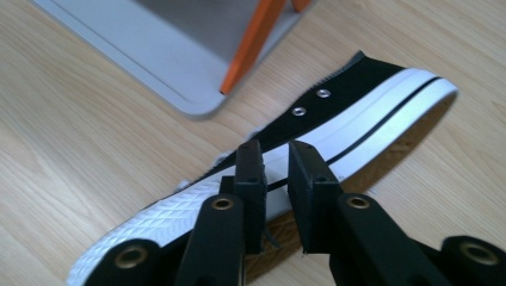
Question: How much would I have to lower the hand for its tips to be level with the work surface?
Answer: I'd estimate 88 mm.

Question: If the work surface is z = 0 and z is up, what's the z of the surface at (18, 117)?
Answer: Its height is 0 mm.

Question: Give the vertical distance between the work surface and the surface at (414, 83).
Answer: It's 60 mm up.

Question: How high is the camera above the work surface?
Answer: It's 197 mm up.

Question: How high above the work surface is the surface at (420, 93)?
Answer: Its height is 61 mm.

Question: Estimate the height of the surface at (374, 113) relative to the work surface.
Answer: It's 56 mm up.

